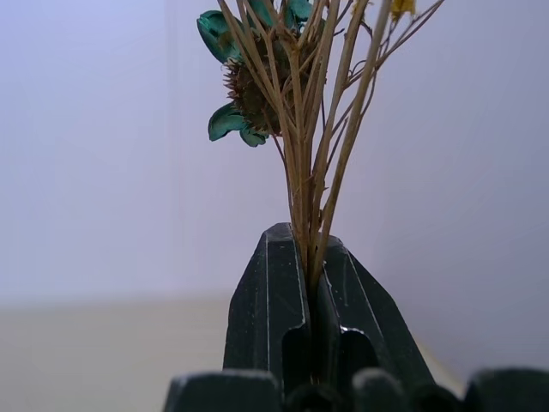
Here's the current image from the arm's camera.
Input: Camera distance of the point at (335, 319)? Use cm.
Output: Roughly 6.1 centimetres.
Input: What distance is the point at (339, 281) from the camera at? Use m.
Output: Looks like 0.068 metres.
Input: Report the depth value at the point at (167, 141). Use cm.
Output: Approximately 59.6 centimetres.
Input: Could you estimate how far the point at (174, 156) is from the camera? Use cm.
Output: Its depth is about 60.2 centimetres.
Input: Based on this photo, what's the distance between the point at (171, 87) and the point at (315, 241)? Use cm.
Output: 57.5 centimetres or so.
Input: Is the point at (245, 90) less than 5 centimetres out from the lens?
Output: Nope.
